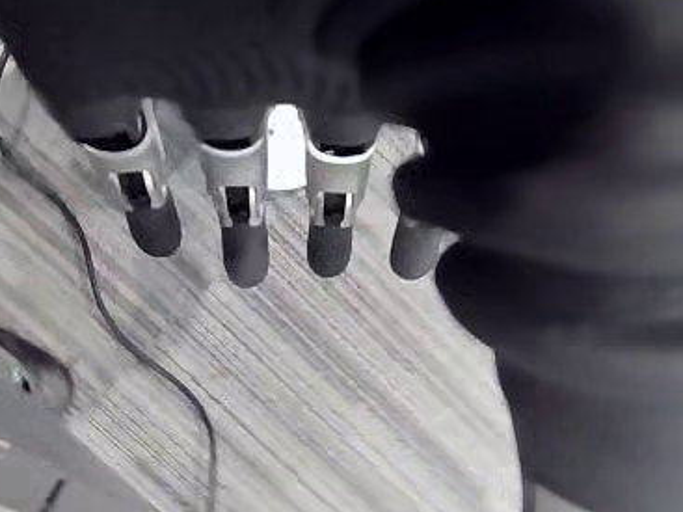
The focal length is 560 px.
- the surface at 453,179 depth value: 6.5 cm
- the surface at 34,306 depth value: 53.5 cm
- the surface at 58,511 depth value: 20.8 cm
- the surface at 168,73 depth value: 8.9 cm
